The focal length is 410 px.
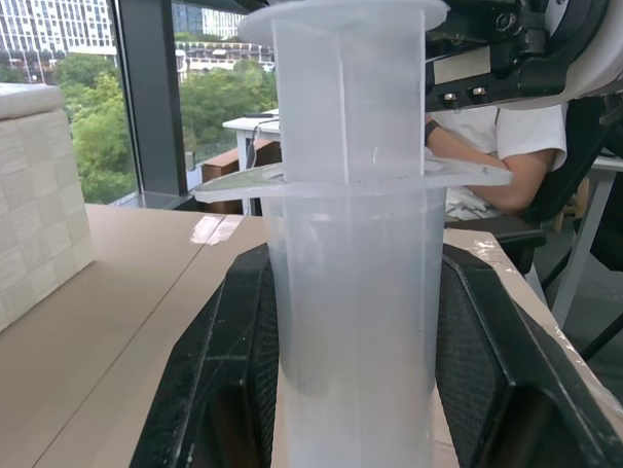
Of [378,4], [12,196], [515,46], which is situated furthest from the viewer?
[12,196]

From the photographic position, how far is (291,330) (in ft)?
0.278

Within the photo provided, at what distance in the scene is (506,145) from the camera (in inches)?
34.06

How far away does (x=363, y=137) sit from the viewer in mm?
73

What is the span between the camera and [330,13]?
2.70 inches

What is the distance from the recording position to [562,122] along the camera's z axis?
83.7 cm

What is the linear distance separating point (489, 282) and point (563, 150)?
0.929 meters

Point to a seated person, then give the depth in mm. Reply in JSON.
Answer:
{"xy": [497, 151], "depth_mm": 886}

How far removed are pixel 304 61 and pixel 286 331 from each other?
0.054 m

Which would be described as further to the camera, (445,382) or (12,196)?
(12,196)

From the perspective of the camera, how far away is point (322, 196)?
0.072 meters

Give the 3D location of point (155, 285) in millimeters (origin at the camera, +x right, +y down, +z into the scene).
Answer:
(-157, 52, 409)

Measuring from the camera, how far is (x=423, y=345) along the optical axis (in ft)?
0.268

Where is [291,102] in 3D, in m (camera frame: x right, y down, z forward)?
(-0.004, -0.024, 0.074)

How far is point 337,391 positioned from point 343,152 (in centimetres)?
4.8

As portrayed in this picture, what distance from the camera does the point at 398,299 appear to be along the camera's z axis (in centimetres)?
7.7

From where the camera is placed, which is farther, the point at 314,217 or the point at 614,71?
the point at 614,71

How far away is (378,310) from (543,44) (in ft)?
0.381
